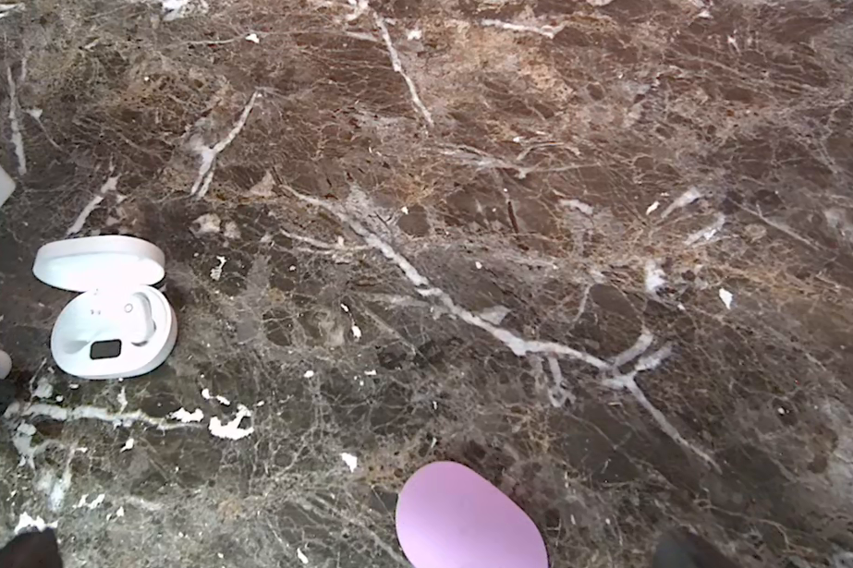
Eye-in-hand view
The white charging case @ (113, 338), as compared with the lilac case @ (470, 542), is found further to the left in the image.
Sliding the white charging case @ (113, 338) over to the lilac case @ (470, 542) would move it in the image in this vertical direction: down.
